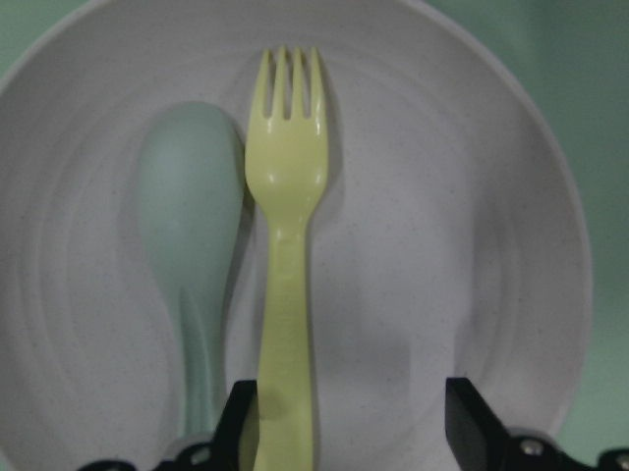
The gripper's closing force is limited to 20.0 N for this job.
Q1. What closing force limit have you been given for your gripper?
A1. My gripper's closing force is limited to 20.0 N.

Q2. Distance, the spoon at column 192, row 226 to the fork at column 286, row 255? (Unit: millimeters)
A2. 33

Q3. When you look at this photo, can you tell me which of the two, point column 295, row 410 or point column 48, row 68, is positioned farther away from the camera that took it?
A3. point column 295, row 410

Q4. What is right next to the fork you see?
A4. A spoon

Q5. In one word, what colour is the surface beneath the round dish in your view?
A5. Green

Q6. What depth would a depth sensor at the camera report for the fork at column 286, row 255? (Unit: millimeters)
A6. 155

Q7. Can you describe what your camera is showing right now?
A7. A yellow fork and a pale green spoon lie side by side in a round, light-coloured dish on a green surface, with dark gripper fingers at the bottom edge.

